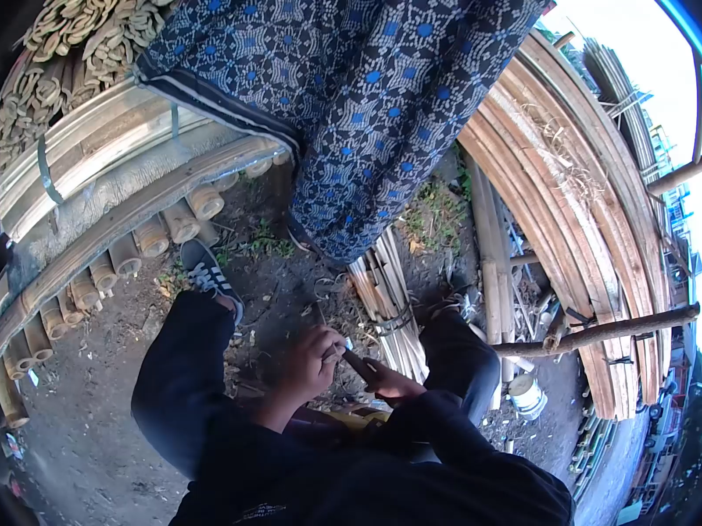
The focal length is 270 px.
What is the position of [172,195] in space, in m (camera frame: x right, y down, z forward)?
(-0.250, -0.096, 0.311)

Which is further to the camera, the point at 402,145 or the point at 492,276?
the point at 492,276

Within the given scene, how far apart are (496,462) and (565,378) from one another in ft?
7.30

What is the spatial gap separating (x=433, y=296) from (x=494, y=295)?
0.35m

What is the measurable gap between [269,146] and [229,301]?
42.3 cm

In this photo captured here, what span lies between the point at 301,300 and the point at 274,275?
0.392 ft

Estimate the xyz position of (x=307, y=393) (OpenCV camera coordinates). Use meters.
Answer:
(-0.063, 0.188, 0.354)

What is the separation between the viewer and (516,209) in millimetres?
634

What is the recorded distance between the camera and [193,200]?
1.050 ft

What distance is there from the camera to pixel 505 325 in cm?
111.9

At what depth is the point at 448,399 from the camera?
0.46 metres

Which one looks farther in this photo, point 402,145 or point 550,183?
point 550,183

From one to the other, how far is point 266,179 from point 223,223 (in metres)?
0.21

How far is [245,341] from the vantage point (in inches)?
29.92

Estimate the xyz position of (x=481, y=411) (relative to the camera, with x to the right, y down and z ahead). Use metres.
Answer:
(0.280, 0.317, 0.467)

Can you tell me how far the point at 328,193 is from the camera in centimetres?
44.7

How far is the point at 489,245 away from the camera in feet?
3.75

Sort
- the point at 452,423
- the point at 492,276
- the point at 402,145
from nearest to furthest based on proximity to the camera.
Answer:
the point at 402,145 → the point at 452,423 → the point at 492,276

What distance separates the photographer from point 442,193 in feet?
3.53

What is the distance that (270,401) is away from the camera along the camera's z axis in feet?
1.13

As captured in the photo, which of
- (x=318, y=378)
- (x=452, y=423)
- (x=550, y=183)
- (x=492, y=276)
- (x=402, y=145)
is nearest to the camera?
(x=402, y=145)

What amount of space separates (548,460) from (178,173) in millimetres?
2842
